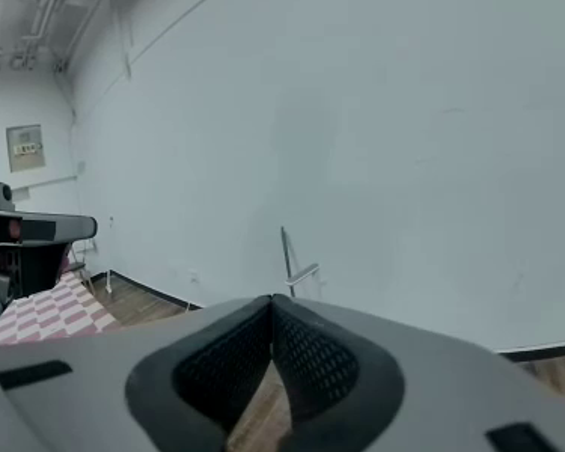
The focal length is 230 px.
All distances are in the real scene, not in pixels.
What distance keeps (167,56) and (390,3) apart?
4.140ft

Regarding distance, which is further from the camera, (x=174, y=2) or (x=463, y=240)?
(x=174, y=2)

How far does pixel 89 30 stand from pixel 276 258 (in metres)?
2.908

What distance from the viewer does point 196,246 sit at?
1.477 metres

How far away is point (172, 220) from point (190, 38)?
1.188 meters

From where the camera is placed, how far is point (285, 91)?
85.0 centimetres

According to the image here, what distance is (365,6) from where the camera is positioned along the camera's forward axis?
577mm

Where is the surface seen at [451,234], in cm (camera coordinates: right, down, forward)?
(63.8, 5.4, 76.7)

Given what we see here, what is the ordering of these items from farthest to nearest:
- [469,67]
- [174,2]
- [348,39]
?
[174,2], [348,39], [469,67]

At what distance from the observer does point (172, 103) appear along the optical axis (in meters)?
1.161

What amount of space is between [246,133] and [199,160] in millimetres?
366

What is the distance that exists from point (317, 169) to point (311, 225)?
25.6cm

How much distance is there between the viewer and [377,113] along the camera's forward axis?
734 millimetres

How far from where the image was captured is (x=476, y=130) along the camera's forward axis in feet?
1.948

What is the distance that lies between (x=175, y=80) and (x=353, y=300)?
1.548m

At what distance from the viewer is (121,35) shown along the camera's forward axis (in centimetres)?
113.0

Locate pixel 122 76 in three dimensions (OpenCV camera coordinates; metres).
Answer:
(-1.278, -1.129, 1.314)

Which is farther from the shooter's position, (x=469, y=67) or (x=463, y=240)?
(x=463, y=240)

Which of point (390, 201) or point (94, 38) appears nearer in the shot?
point (390, 201)

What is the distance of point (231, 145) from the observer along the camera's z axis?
1072 mm

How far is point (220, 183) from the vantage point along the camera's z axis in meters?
1.189

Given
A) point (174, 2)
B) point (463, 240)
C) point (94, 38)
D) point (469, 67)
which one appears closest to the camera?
point (469, 67)

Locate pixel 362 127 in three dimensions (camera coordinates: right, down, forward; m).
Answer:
(0.306, -0.363, 0.778)
